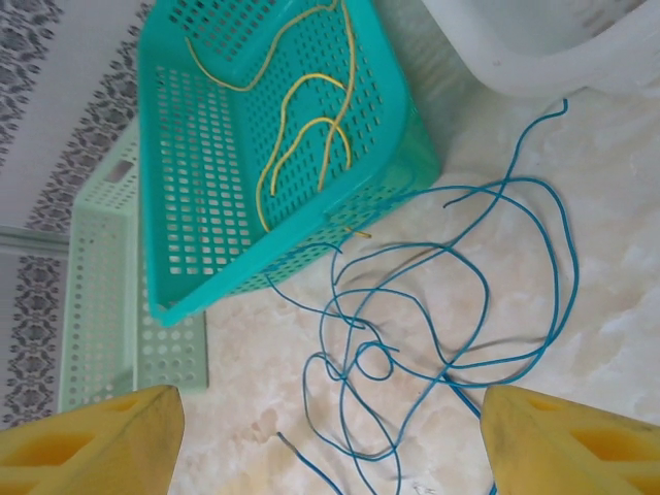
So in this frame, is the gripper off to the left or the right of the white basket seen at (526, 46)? left
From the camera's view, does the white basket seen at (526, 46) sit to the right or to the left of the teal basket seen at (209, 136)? right
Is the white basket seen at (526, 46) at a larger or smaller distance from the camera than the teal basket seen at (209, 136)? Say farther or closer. closer
